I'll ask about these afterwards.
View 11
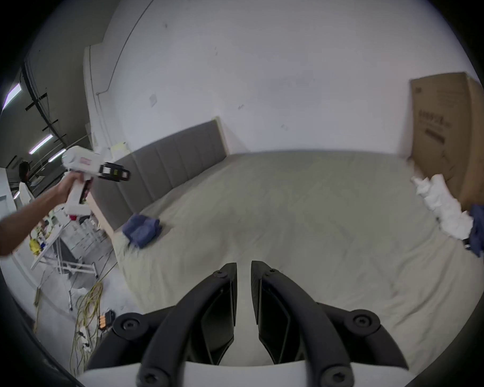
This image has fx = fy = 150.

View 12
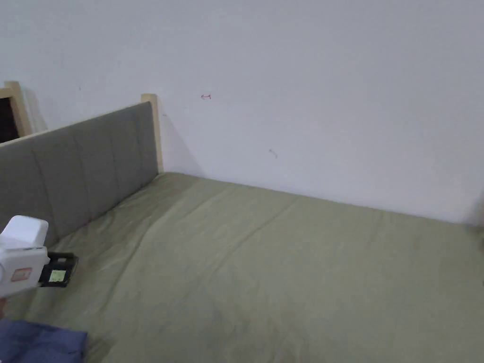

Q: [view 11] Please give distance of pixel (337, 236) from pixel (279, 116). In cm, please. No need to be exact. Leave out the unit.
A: 94
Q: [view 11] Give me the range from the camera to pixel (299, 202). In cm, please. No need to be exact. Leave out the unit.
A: 50
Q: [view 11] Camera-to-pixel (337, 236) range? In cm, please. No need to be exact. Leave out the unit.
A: 33
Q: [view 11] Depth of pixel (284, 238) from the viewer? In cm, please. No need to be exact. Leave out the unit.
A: 38
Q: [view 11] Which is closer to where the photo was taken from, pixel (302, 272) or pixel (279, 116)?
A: pixel (302, 272)
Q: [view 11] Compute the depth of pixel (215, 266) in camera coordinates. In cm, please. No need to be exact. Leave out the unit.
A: 36
